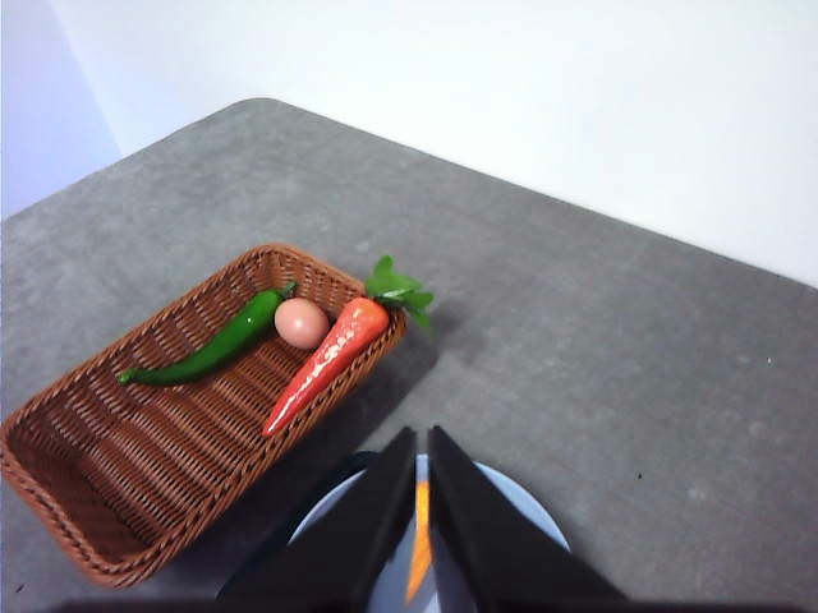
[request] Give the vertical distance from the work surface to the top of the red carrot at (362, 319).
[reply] Its top is 9.4 cm up.
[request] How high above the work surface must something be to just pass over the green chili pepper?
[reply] Its top is 4.5 cm up.
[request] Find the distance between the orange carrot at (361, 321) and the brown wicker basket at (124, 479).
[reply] I get 22.3 cm.
